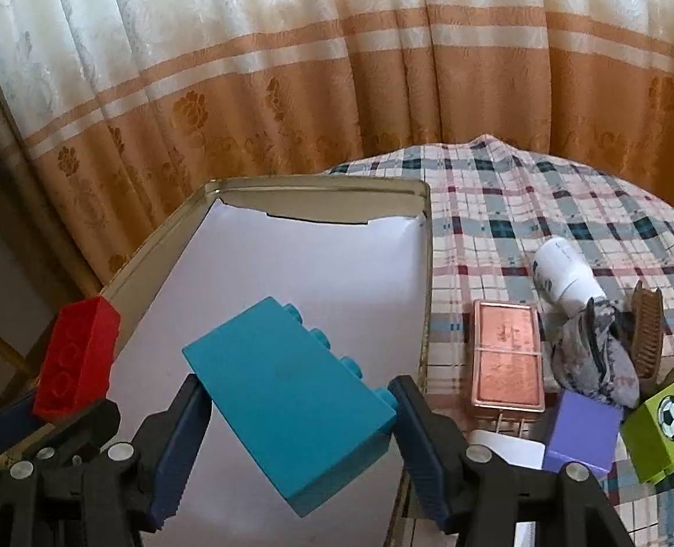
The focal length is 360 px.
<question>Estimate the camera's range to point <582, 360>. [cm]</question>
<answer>around 15.3cm</answer>
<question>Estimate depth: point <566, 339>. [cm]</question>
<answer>around 16.8cm</answer>
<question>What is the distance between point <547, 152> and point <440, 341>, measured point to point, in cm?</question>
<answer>around 46.6cm</answer>
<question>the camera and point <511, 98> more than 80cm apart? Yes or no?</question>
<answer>no</answer>
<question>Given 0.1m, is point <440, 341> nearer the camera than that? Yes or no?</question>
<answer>no</answer>
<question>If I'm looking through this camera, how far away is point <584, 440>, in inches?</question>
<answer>around 5.1in</answer>
